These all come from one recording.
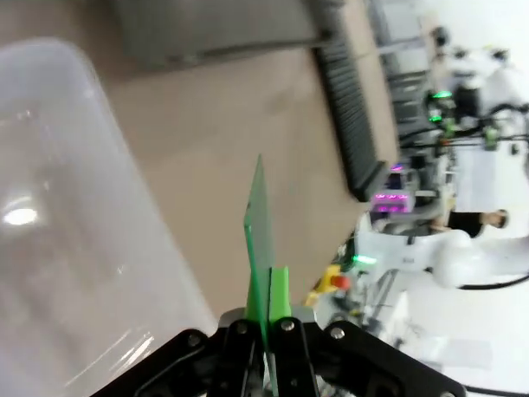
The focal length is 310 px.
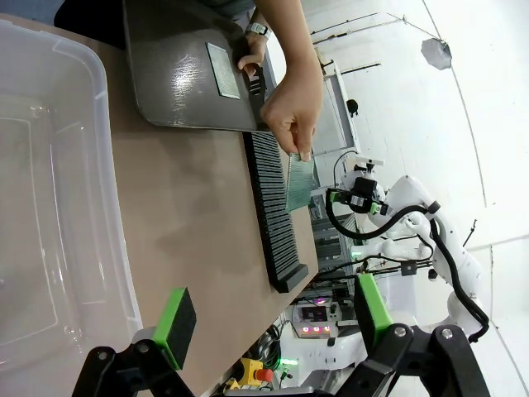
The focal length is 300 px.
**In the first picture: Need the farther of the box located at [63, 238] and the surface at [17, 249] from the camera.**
Of the box located at [63, 238] and the surface at [17, 249], the one farther from the camera is the box located at [63, 238].

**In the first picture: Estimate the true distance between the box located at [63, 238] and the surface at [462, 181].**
The distance separating the box located at [63, 238] and the surface at [462, 181] is roughly 280.0 centimetres.

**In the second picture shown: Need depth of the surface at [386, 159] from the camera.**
In camera coordinates, the surface at [386, 159] has a depth of 364.3 centimetres.

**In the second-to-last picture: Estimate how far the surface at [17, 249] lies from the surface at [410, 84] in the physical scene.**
A straight line from the surface at [410, 84] to the surface at [17, 249] would be 268.4 centimetres long.

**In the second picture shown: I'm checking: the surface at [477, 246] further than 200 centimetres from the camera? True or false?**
True

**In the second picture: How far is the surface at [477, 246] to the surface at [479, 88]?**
As the crow flies, the surface at [477, 246] to the surface at [479, 88] is 208.8 centimetres.

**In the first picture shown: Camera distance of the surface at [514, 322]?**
The distance from the camera to the surface at [514, 322] is 223.5 centimetres.

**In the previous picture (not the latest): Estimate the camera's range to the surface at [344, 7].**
The z-distance from the camera to the surface at [344, 7] is 70.3 centimetres.

